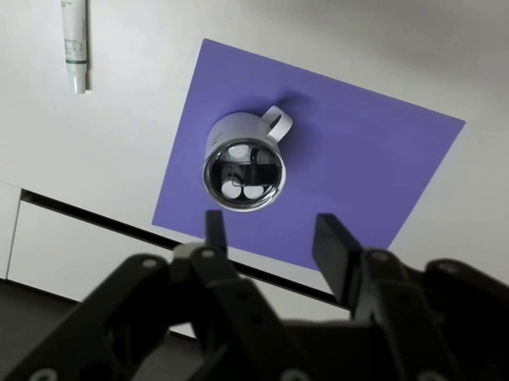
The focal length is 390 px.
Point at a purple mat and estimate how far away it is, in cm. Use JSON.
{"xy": [352, 137], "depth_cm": 47.7}
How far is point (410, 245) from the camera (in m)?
0.54
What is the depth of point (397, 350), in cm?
7.7
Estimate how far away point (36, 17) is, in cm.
43.8
